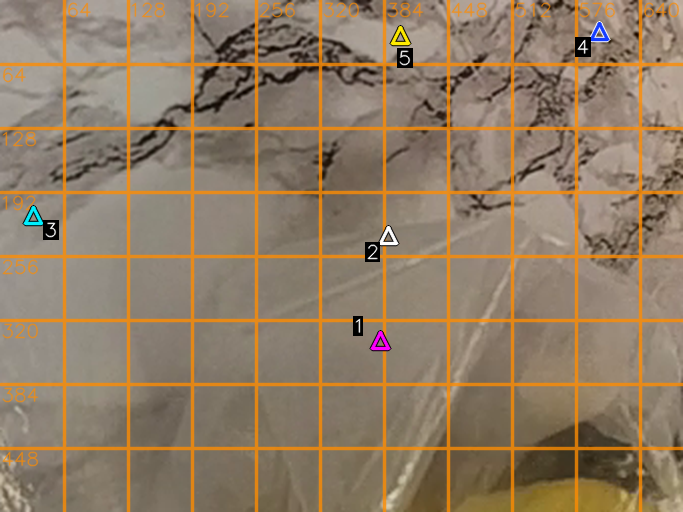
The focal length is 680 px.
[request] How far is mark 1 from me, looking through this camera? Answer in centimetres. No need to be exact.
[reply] 12 centimetres
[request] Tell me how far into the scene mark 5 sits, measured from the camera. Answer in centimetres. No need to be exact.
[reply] 13 centimetres
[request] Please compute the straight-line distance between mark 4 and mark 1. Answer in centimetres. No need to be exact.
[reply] 14 centimetres
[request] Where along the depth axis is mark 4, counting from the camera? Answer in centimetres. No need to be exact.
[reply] 19 centimetres
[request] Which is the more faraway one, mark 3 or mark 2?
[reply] mark 2
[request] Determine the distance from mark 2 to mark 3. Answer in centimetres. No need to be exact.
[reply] 6 centimetres
